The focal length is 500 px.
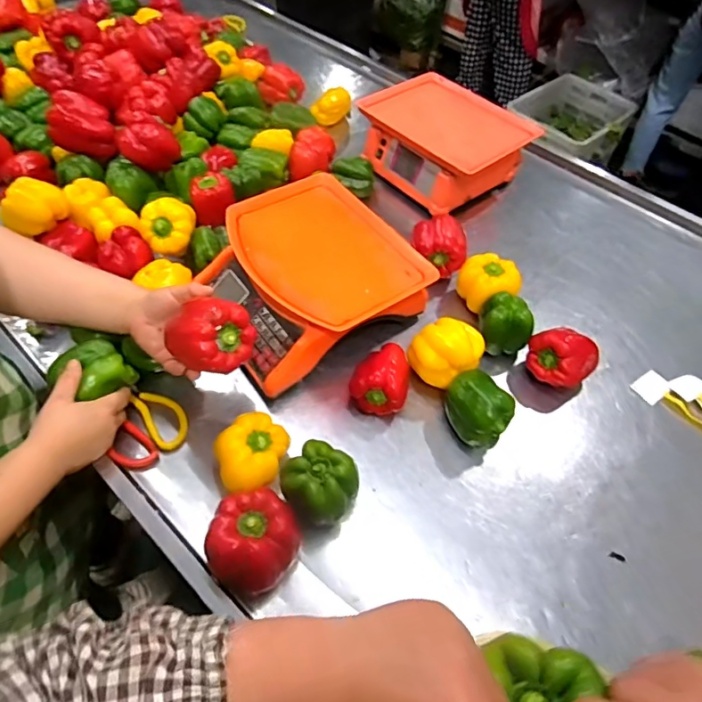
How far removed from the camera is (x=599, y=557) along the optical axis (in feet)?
1.98

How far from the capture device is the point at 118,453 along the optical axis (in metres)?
0.63

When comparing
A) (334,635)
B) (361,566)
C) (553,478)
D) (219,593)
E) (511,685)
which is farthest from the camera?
(553,478)

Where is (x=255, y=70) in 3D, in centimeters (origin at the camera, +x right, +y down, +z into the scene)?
(-22.6, -66.2, 115.8)

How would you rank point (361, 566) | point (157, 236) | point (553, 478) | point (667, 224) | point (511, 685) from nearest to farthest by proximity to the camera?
point (511, 685) → point (361, 566) → point (553, 478) → point (157, 236) → point (667, 224)

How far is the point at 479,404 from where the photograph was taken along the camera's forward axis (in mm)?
636

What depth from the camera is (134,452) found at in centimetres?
64.3

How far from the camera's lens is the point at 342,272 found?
0.72 m

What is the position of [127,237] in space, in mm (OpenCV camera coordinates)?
(-345, -177, 766)

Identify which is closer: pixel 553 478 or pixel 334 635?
pixel 334 635

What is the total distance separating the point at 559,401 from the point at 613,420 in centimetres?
8.1

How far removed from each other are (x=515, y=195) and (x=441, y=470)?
0.65 meters

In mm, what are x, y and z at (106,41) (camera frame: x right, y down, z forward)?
(-516, -655, 1038)

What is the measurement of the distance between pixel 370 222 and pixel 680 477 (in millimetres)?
572

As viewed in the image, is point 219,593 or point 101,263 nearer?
point 219,593

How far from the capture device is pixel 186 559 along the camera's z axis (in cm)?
55.3

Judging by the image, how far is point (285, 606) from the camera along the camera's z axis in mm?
544

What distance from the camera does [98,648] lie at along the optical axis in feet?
0.82

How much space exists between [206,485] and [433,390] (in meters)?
0.34

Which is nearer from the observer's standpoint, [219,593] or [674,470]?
[219,593]

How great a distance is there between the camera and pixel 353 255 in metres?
0.74

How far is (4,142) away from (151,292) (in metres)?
0.58

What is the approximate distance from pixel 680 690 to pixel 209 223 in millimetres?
809
